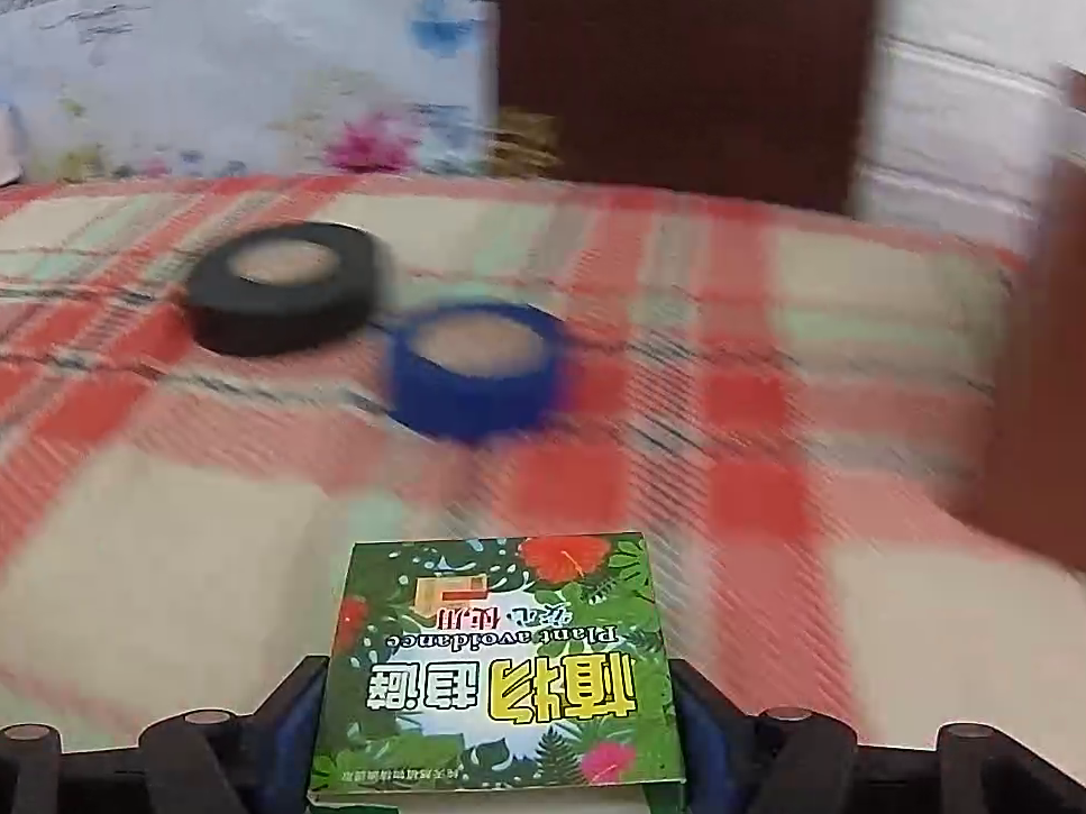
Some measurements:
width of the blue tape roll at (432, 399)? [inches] 1.9 in
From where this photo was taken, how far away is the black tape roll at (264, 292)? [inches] 10.6 in
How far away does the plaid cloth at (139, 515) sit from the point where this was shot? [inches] 7.9 in
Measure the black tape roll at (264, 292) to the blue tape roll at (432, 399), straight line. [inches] 3.3 in
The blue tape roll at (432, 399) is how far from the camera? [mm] 230 mm
